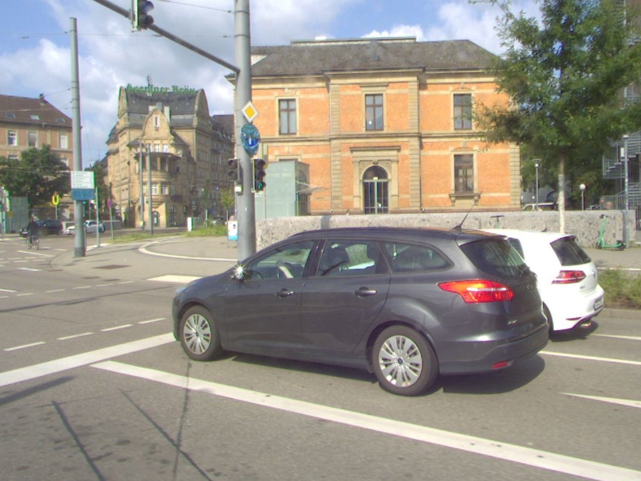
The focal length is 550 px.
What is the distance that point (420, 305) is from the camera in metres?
4.81

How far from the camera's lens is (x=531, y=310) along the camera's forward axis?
5235 millimetres

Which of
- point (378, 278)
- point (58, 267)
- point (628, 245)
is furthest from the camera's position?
point (58, 267)

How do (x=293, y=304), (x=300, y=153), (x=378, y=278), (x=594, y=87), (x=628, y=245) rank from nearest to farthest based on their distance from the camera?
(x=378, y=278), (x=293, y=304), (x=594, y=87), (x=628, y=245), (x=300, y=153)

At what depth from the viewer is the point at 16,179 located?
7818 centimetres

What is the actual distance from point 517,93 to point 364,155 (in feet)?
93.9

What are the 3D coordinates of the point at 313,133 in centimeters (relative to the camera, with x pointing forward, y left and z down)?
(3917, 40, -726)

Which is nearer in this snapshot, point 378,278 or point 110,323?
point 378,278

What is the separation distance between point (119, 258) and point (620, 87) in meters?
20.1

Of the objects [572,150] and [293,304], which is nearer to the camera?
[293,304]

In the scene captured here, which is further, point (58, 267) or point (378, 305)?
point (58, 267)

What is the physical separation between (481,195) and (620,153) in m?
19.3

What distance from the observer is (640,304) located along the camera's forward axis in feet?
28.8

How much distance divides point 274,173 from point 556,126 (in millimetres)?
21852

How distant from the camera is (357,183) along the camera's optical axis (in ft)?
125

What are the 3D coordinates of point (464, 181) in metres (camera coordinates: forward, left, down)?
(42.81, -11.47, -4.48)

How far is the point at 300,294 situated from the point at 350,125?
1323 inches

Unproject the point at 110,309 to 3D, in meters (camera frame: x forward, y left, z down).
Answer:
(10.85, 3.89, 1.23)

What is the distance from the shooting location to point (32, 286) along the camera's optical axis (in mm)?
15519

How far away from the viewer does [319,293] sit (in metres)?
5.42

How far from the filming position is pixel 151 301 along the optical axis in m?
12.0

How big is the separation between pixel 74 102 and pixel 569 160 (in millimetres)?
22975

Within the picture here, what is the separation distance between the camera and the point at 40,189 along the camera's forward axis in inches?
3261
